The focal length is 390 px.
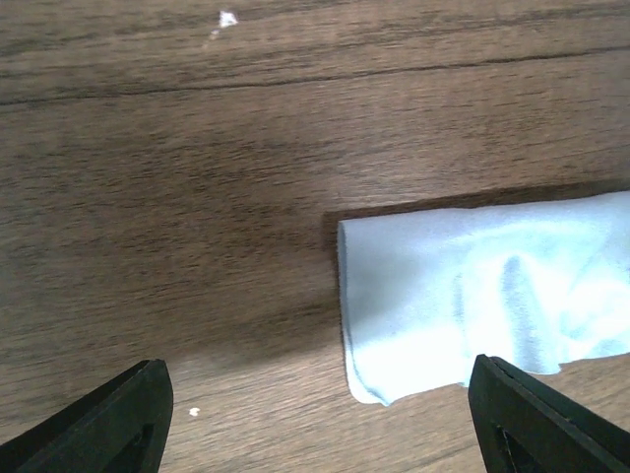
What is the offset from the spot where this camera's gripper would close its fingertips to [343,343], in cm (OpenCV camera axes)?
(0.7, -0.2, 2.8)

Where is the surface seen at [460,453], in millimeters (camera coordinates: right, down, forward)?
(55, 83, 148)

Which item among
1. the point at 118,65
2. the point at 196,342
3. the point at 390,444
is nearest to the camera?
the point at 118,65

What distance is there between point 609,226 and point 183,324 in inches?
5.90

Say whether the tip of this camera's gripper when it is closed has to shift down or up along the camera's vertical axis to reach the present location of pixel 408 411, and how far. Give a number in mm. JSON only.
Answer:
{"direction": "down", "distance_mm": 26}

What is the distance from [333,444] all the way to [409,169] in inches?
3.75

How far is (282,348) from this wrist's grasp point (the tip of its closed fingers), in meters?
0.026

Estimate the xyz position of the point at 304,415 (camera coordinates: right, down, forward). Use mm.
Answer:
(-5, 57, 126)

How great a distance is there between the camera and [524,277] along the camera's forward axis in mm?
132

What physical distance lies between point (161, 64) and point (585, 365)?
184mm

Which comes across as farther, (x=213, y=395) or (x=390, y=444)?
(x=390, y=444)

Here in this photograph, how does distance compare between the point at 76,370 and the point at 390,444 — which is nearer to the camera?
the point at 76,370

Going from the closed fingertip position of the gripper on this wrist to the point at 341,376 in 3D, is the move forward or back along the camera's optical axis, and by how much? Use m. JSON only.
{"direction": "forward", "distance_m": 0.031}

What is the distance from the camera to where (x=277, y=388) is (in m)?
0.121

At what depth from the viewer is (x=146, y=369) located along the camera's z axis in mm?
84

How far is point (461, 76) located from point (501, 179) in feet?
0.116

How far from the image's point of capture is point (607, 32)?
0.122 metres

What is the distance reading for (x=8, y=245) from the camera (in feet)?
0.306

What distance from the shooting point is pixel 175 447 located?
11.7cm

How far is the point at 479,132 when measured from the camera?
11.9 centimetres

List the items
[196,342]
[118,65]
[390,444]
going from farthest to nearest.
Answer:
[390,444] > [196,342] > [118,65]

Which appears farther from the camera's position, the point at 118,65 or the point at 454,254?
the point at 454,254

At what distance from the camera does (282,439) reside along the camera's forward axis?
0.126m

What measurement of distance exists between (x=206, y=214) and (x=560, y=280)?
12.3 centimetres

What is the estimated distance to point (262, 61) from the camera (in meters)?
0.098

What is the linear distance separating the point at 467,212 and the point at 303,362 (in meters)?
0.069

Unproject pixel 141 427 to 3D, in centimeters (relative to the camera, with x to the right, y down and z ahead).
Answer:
(-3.7, 3.9, 8.0)
